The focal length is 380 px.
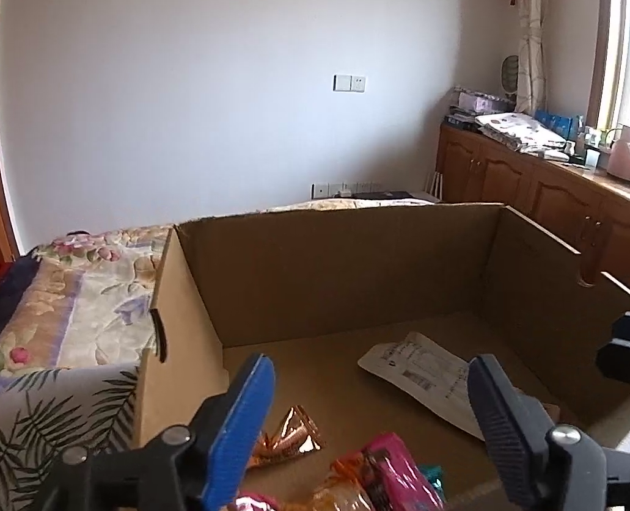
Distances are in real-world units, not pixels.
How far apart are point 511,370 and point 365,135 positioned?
1.877 meters

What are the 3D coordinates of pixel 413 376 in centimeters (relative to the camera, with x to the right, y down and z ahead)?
(7.7, 9.8, 28.4)

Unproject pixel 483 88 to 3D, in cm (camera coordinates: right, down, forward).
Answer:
(100.9, -105.5, 199.7)

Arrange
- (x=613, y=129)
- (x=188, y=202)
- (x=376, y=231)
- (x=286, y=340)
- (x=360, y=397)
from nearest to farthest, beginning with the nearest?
(x=360, y=397)
(x=376, y=231)
(x=286, y=340)
(x=613, y=129)
(x=188, y=202)

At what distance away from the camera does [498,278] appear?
0.344 meters

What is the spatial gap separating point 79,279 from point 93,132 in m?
1.145

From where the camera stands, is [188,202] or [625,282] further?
[188,202]

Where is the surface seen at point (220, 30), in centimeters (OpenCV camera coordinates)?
(-49.7, -108.6, 155.3)

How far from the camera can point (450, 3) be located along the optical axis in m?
1.700

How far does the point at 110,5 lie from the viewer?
1.318m

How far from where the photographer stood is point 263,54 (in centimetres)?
166.7

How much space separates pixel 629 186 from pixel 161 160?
2.172 meters

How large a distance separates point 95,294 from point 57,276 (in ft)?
0.518

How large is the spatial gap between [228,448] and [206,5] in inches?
76.48

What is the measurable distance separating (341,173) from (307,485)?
1.980 meters

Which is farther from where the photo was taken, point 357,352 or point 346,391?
point 357,352

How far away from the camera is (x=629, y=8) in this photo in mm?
1044

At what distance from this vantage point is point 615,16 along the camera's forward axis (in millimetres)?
1094

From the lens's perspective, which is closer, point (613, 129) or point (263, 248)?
point (263, 248)

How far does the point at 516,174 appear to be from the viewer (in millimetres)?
1525

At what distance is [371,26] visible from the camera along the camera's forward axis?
170.6cm

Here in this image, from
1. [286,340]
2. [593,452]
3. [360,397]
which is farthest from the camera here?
[286,340]

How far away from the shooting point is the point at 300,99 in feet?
5.997
